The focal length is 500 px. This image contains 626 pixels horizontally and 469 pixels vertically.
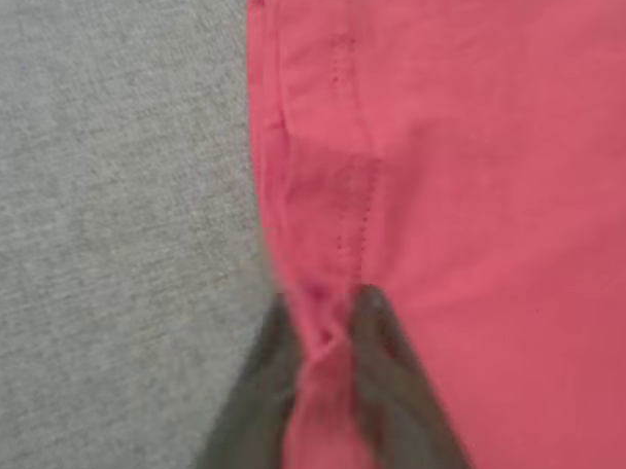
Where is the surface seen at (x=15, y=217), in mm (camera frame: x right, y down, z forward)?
(-56, -3, 96)

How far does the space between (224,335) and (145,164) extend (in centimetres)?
4.0

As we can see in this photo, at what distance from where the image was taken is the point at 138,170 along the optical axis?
10.4 centimetres

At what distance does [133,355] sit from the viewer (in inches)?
3.43

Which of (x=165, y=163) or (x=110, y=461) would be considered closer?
(x=110, y=461)

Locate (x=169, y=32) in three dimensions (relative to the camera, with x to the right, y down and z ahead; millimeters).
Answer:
(-34, -48, 122)

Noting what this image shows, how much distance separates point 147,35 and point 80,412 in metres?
0.085

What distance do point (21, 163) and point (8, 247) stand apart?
19 mm

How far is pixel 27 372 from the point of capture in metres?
0.084

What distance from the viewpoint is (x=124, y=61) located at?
0.116m

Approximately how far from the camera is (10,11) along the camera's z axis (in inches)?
4.76

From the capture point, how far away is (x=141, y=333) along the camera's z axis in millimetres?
89

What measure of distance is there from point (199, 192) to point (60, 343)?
0.038 m

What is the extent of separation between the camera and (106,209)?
0.099 m

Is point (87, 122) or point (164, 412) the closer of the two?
point (164, 412)

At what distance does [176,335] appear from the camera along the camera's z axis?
0.089m
